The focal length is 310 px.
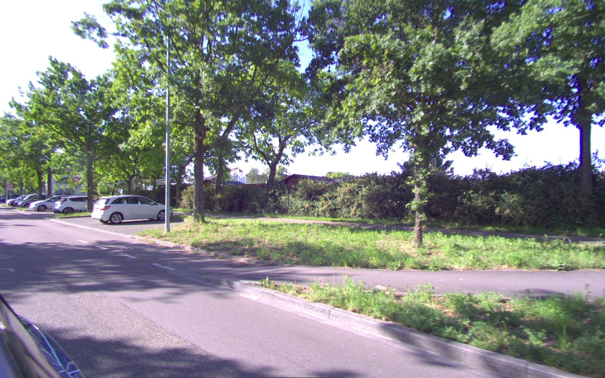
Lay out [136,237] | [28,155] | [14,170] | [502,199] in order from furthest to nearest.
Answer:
1. [14,170]
2. [28,155]
3. [502,199]
4. [136,237]

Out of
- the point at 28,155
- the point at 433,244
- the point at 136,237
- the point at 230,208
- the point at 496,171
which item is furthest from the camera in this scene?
the point at 28,155

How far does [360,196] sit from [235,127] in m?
7.77

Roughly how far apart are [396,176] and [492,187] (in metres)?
4.46

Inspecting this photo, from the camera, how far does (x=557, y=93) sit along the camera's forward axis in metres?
5.97

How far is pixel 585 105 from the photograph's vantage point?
11645mm

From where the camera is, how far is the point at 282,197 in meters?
20.8

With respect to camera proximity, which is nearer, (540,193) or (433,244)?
(433,244)

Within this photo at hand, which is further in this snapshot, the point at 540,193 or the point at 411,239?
the point at 540,193

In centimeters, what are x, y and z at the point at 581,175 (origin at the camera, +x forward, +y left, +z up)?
(1203, -1085, 47)

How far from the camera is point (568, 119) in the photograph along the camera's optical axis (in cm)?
1303

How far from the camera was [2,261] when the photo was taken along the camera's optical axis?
721cm

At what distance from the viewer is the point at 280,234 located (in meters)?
10.5

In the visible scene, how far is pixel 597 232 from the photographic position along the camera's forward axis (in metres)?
10.5

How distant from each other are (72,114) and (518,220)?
26786 mm

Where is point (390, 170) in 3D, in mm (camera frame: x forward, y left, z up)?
(18016, -5315, 970)

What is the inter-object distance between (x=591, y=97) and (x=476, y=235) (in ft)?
18.9

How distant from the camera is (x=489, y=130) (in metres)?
15.3

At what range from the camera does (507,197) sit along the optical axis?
12572mm

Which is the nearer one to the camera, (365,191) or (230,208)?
(365,191)

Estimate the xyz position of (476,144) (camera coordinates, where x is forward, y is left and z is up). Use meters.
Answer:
(17.32, -9.86, 2.31)

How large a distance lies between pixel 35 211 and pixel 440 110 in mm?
38084

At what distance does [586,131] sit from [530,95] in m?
8.68
